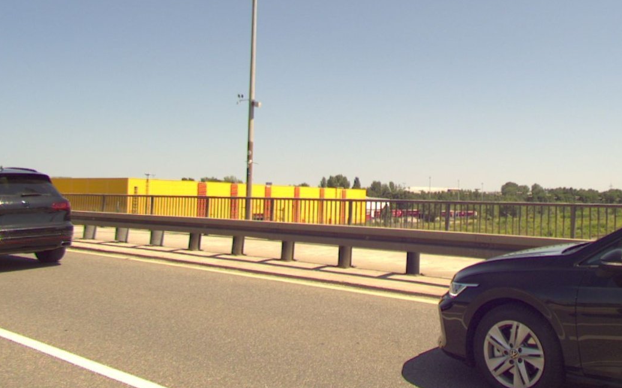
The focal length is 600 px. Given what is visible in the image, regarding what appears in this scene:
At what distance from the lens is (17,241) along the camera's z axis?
976cm

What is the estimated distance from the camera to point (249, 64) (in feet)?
51.7

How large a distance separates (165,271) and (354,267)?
3164mm

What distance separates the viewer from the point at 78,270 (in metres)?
10.6

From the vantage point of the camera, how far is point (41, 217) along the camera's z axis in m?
10.1

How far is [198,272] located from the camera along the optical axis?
9883 millimetres

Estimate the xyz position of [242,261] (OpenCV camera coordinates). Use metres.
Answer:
(-1.14, 1.13, 10.66)

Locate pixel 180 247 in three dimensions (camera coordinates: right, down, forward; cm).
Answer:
(-269, 108, 1318)

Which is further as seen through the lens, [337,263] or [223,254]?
[223,254]

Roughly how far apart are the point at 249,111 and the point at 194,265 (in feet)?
19.5

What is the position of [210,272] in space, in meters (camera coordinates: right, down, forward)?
(-1.57, 1.23, 10.06)

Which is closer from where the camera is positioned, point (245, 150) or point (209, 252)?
point (209, 252)

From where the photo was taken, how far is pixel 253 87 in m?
15.8

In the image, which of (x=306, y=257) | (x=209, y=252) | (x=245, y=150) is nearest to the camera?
(x=306, y=257)

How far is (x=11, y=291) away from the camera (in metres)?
8.76

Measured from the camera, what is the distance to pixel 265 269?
9.74 meters

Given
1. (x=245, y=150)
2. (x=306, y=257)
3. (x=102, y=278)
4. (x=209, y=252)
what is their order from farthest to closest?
(x=245, y=150), (x=209, y=252), (x=306, y=257), (x=102, y=278)

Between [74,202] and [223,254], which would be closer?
[74,202]

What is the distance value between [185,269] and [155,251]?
6.87 ft

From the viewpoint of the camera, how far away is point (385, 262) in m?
10.1

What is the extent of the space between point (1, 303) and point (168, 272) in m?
2.67

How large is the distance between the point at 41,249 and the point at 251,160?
6.60 meters

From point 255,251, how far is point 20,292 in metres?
4.62
